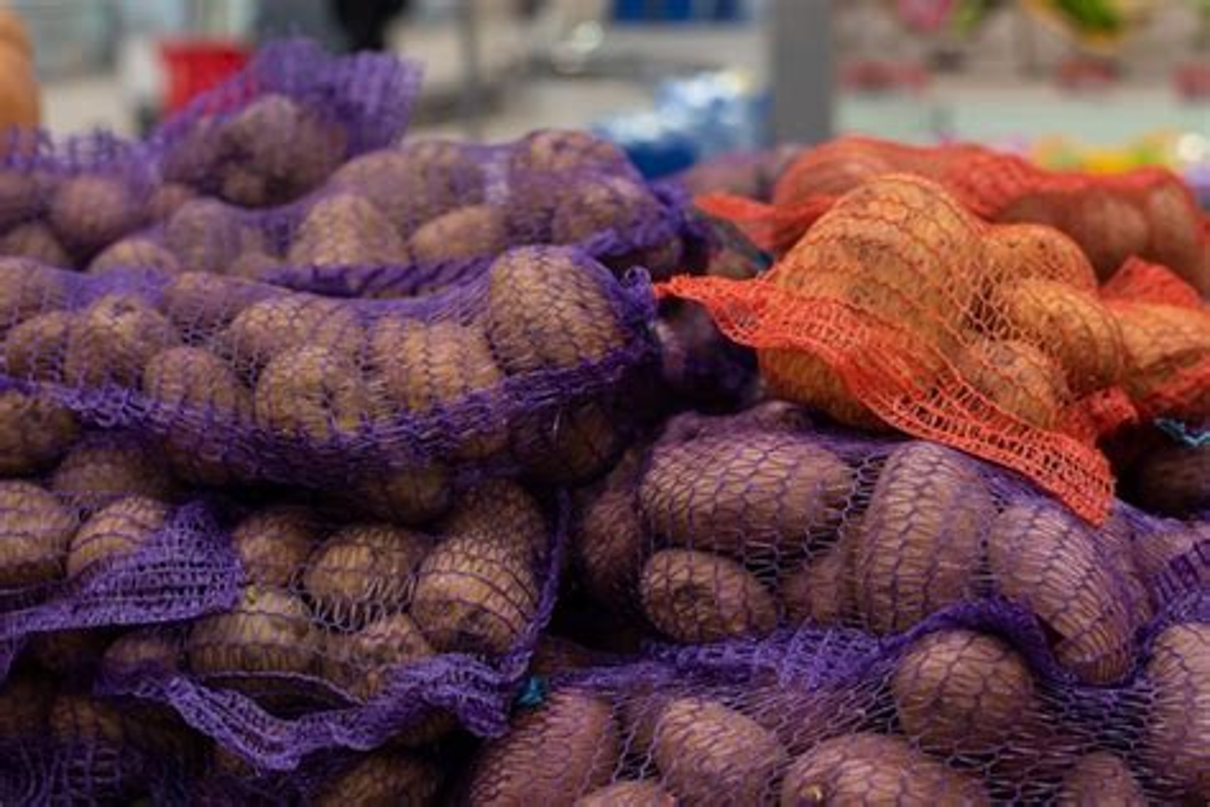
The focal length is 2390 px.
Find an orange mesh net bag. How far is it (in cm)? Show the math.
Location: (943, 333)
Opposite edges: (682, 277), (1132, 409)
Size in pixels = sqrt((1132 - 682)^2 + (409 - 277)^2) = 469 px
Physical size ≈ 23.2 cm
Distance = focal length * physical size / size in pixels = 2390 * 23.2 / 469 = 118.2 cm
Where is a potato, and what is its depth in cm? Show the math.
Location: (744, 494)
Opposite edges: (639, 496), (848, 491)
Size in pixels = sqrt((848 - 639)^2 + (496 - 491)^2) = 209 px
Physical size ≈ 10.0 cm
Distance = focal length * physical size / size in pixels = 2390 * 10.0 / 209 = 114.4 cm
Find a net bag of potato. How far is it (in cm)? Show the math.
Location: (361, 629)
Opposite edges: (100, 690), (560, 563)
Size in pixels = sqrt((560 - 100)^2 + (690 - 563)^2) = 477 px
Physical size ≈ 22.9 cm
Distance = focal length * physical size / size in pixels = 2390 * 22.9 / 477 = 114.7 cm
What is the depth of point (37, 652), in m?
1.21
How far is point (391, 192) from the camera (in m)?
1.37
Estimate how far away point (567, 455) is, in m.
1.22
